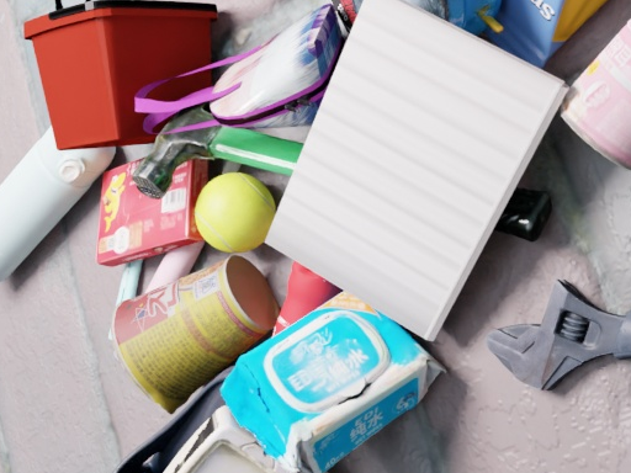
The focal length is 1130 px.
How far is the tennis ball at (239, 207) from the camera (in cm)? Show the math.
Edge pixels: (193, 211), (275, 211)
Actual size ≈ 6.7 cm
Size in pixels = 275 − 193 = 82 px
Depth = focal length × actual size ÷ size in pixels = 1130 × 6.7 ÷ 82 = 92.3 cm
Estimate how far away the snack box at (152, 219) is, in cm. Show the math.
Edge pixels: (101, 179), (208, 179)
Actual size ≈ 9.4 cm
Size in pixels = 208 − 101 = 107 px
Depth = focal length × actual size ÷ size in pixels = 1130 × 9.4 ÷ 107 = 99.3 cm
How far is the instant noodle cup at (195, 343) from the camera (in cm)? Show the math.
Edge pixels: (128, 372), (258, 268)
Actual size ≈ 13.5 cm
Size in pixels = √((258 − 128)² + (372 − 268)²) = 166 px
Depth = focal length × actual size ÷ size in pixels = 1130 × 13.5 ÷ 166 = 91.9 cm
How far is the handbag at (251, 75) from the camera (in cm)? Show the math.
Edge pixels: (144, 129), (344, 36)
Actual size ≈ 16.9 cm
Size in pixels = √((344 − 144)² + (129 − 36)²) = 221 px
Depth = focal length × actual size ÷ size in pixels = 1130 × 16.9 ÷ 221 = 86.4 cm
